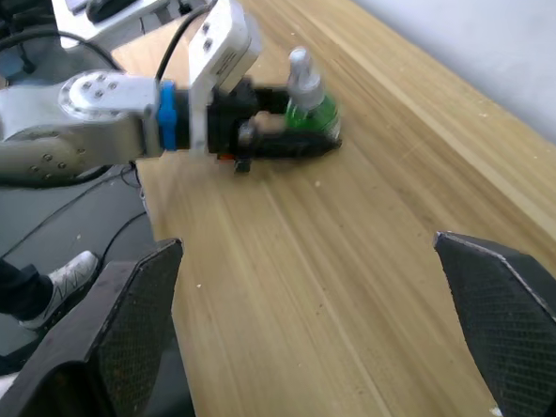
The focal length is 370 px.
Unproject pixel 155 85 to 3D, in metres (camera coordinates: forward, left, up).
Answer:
(0.275, 0.093, 0.092)

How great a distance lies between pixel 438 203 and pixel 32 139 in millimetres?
280

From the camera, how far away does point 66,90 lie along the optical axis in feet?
0.86

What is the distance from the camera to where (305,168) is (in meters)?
0.31

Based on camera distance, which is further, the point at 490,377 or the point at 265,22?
the point at 265,22

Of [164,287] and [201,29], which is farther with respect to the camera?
[201,29]

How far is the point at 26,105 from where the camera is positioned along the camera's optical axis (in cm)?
24.7

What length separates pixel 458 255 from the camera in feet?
0.29

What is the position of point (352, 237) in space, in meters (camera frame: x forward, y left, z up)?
(0.259, -0.053, -0.021)

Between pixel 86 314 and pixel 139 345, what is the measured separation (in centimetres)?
1.2

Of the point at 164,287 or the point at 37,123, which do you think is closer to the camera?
the point at 164,287

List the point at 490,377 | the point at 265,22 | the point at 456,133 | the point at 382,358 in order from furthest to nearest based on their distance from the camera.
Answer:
the point at 265,22 > the point at 456,133 > the point at 382,358 > the point at 490,377

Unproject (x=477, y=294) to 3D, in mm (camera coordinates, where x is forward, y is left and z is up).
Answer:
(81, -45, -19)

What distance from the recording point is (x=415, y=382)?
0.652 feet

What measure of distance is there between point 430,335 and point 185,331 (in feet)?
0.53

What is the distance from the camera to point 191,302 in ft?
0.87

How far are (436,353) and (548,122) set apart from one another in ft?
0.73

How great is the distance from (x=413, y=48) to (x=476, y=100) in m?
0.10

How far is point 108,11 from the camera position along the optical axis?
2.130 feet

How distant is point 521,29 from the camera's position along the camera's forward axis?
31.7cm

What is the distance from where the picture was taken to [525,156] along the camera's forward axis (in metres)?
0.26

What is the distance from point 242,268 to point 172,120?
12.2 cm

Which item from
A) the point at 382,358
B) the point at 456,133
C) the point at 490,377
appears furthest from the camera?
the point at 456,133
